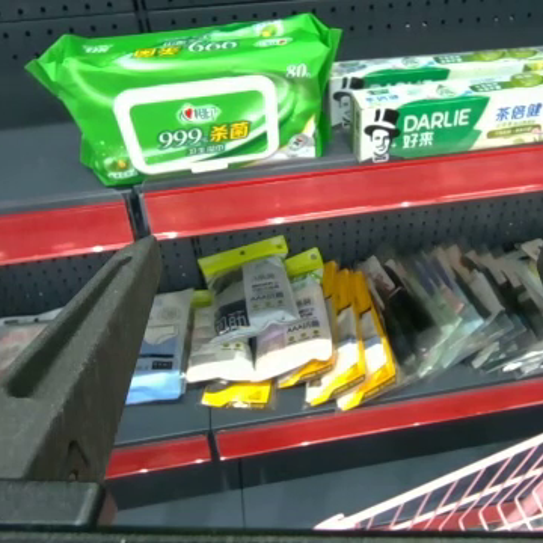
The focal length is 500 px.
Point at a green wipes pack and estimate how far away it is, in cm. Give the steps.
Position in the image: (190, 98)
Edges: (181, 31), (194, 172)
Apparent size = √((194 - 181)² + (172 - 31)²) = 142 px
Physical size ≈ 11.0 cm
Depth = focal length × physical size / apparent size = 500 × 11.0 / 142 = 38.7 cm
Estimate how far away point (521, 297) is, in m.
0.921
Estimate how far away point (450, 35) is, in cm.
67.9
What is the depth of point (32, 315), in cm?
87.9
